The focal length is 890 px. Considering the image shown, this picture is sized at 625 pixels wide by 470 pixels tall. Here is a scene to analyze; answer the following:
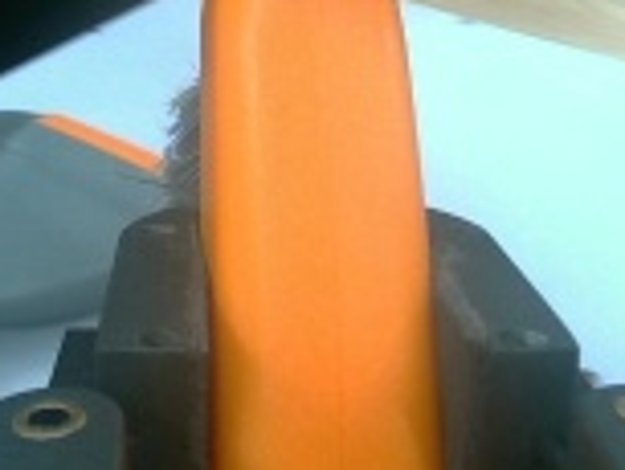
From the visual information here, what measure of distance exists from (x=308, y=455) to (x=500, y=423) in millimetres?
17

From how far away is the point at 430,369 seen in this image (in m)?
0.085

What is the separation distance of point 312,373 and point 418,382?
0.011 meters

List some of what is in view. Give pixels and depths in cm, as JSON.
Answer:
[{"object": "handle", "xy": [316, 308], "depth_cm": 8.2}]

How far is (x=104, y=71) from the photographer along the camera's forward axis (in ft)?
1.689

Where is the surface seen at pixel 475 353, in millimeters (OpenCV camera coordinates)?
(14, 10, 78)

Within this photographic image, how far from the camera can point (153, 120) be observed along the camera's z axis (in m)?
0.461

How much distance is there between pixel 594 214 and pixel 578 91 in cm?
9.4

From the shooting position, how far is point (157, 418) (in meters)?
0.076

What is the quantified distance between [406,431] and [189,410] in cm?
2.0

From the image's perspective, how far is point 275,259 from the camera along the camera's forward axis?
8.2 centimetres

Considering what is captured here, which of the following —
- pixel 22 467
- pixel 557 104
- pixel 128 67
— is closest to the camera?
pixel 22 467

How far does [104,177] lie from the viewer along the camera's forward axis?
1.369ft

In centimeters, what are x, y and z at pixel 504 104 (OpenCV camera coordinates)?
(8.8, -6.0, 42.8)

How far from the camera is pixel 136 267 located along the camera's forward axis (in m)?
0.090

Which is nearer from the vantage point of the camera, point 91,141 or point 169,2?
point 91,141

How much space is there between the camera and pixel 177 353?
2.95 inches

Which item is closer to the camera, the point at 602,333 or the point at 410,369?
the point at 410,369
